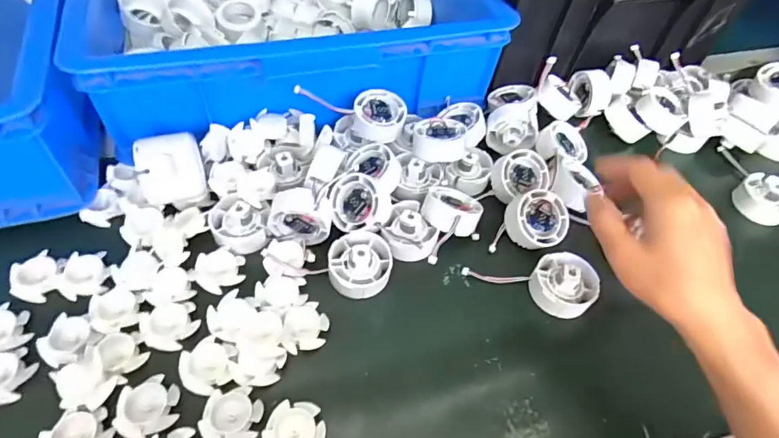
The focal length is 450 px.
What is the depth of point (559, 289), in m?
0.385
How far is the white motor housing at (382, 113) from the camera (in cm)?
47.2
